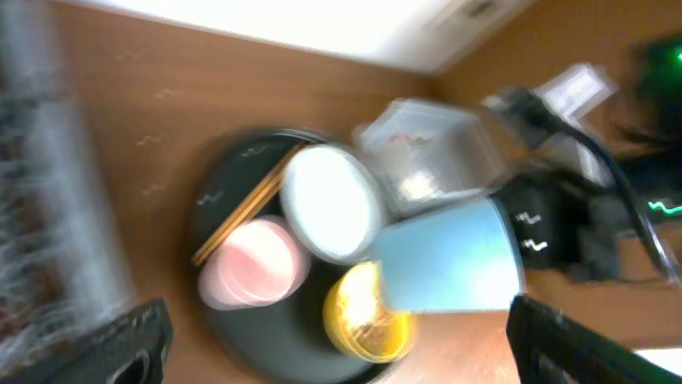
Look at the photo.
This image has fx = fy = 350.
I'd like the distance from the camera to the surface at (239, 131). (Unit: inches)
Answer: 19.1
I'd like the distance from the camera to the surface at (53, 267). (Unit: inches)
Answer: 11.3
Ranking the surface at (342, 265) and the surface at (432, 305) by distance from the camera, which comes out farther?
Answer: surface at (342, 265)
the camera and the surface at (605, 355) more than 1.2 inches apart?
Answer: Yep
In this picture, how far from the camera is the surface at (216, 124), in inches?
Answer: 18.3
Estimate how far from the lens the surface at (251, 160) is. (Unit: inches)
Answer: 18.6
